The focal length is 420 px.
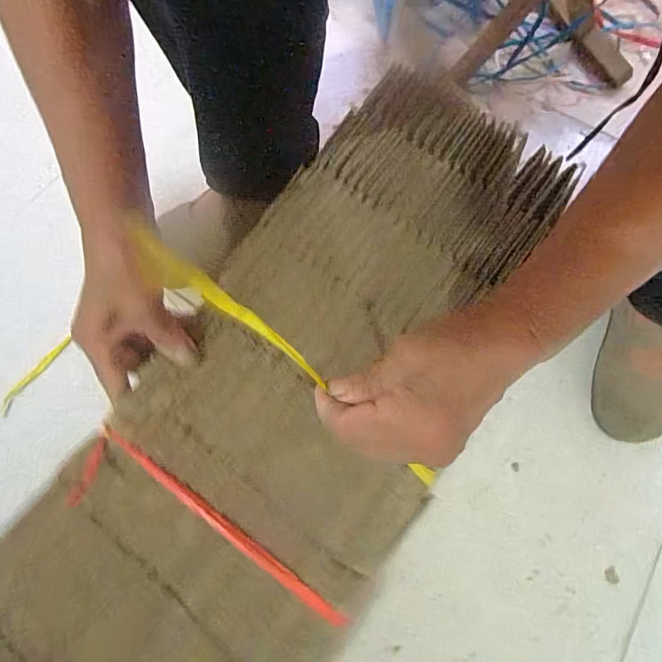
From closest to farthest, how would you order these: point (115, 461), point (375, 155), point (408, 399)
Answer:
point (408, 399)
point (115, 461)
point (375, 155)

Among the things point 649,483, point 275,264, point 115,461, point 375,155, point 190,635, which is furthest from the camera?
point 649,483

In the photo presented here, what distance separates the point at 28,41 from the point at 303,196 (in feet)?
0.679

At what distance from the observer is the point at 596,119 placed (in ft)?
1.926

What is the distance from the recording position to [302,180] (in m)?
0.386

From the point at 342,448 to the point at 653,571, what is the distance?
34.2 cm

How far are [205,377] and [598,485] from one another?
399 millimetres

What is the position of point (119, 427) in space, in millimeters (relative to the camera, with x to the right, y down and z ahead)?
(-153, 69, 306)

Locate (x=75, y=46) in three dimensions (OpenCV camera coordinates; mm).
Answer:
(-149, -166, 247)

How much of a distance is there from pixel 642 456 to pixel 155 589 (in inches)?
18.41

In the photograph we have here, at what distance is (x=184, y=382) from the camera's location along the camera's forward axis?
320 millimetres

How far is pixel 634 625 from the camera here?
1.274 feet

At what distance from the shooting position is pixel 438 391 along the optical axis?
0.647 feet

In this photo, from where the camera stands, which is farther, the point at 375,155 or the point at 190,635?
the point at 375,155

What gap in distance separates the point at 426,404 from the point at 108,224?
0.726 feet

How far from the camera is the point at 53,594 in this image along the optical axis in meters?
0.273

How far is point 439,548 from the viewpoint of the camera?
0.412 meters

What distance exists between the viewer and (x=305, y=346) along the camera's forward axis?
1.094ft

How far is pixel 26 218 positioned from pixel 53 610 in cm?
122.1

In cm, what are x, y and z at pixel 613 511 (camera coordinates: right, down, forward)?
(28.0, 17.8, 42.1)

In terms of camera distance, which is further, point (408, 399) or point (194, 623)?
point (194, 623)

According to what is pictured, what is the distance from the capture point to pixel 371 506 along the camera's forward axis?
29.2 cm
